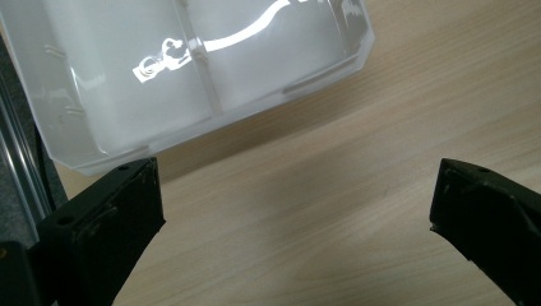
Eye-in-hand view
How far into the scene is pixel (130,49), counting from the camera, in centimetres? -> about 16.8 cm
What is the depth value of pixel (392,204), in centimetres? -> about 15.3 cm
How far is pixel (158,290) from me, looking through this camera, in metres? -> about 0.166 m
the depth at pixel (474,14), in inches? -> about 5.9 in
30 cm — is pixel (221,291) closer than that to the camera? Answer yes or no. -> yes
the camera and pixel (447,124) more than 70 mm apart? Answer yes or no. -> yes
